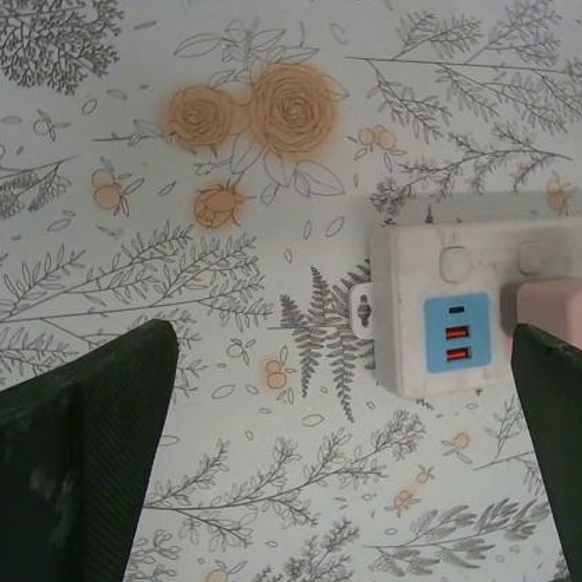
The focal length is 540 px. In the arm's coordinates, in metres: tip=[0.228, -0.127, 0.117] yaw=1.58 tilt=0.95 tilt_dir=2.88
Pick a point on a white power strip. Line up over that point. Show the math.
White power strip: pixel (401, 294)
Where the gripper would land: (264, 311)
Offset right in the image ≈ 0.054 m
Offset up in the image ≈ 0.009 m
Image right, in the arm's axes = (cos(yaw), sin(yaw)) = (cos(1.58), sin(1.58)) = (-0.009, 1.000)
Image up, in the arm's axes = (-sin(yaw), cos(yaw)) = (-1.000, -0.009)
Move = offset right * image right + offset up * image up = 0.054 * (-0.009, 1.000) + 0.009 * (-1.000, -0.009) = (-0.009, 0.054) m
Target = tip + move = (0.228, -0.127) + (-0.009, 0.054) = (0.219, -0.073) m
Distance to move = sqrt((-0.009)^2 + 0.054^2) = 0.055 m
Lined up to begin with (within 0.02 m)? 0.055 >= 0.02, so no
